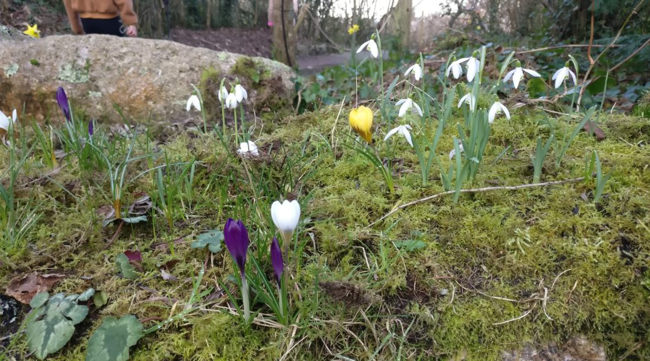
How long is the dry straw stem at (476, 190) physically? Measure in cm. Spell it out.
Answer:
twenty-two centimetres
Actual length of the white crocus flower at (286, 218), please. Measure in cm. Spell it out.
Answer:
three centimetres
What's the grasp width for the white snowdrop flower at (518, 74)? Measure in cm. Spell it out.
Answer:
three centimetres
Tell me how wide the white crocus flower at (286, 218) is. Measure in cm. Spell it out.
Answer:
two centimetres
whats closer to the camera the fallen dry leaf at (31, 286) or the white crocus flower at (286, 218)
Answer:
the white crocus flower
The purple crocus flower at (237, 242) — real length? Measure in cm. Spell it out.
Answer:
four centimetres
